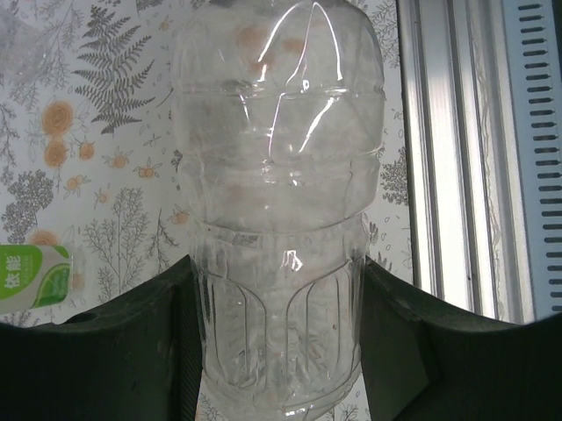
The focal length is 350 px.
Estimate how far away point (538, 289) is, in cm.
28.2
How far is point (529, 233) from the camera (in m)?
0.288
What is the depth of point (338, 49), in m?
0.087
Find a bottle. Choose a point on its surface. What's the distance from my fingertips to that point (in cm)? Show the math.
Where the fingertips would meet: at (280, 254), depth ≈ 14.9 cm
Bottle: at (39, 275), depth ≈ 29.7 cm
Forward = object depth − fingertip depth = 29.7 − 14.9 = 14.8 cm
Right of the fingertips ≈ -20.9 cm
Down from the fingertips ≈ 3.8 cm
Distance = √(forward² + right² + down²) = √(14.8² + (-20.9)² + 3.8²) = 25.9 cm
